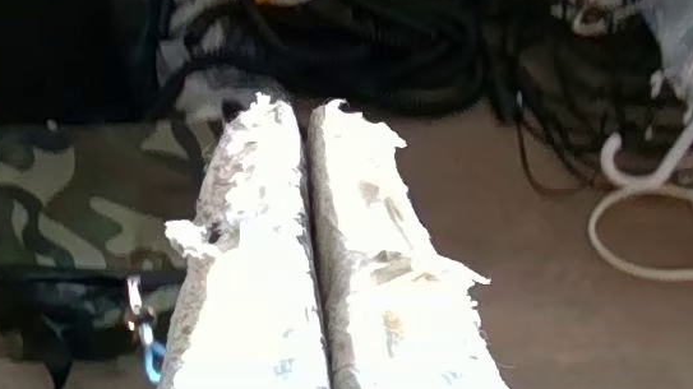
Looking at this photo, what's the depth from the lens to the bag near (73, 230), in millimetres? Close to 730 millimetres.
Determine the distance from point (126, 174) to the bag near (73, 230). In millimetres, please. roughly 79 millimetres
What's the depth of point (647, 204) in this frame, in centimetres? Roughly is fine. 97 centimetres or so.
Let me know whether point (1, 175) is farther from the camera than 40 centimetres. Yes
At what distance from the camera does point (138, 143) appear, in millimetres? Its depth is about 803 millimetres.
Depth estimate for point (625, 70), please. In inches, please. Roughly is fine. I'd estimate 43 inches.
